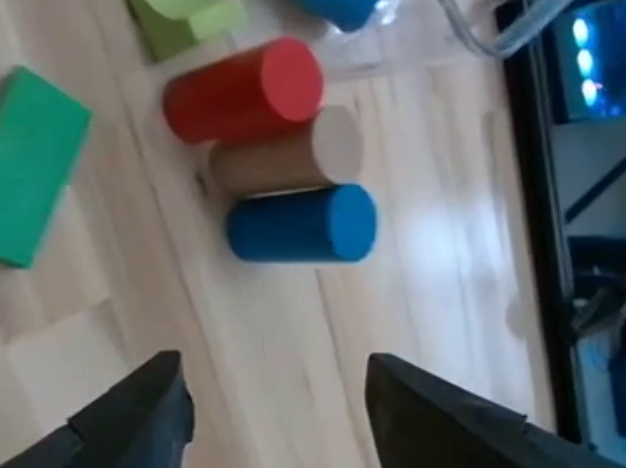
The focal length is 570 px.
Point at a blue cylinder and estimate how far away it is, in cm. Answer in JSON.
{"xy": [312, 226], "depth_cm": 21.9}
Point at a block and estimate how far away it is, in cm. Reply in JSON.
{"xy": [35, 133], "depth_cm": 18.7}
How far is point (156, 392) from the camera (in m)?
0.09
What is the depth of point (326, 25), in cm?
29.6
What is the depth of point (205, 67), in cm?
21.9
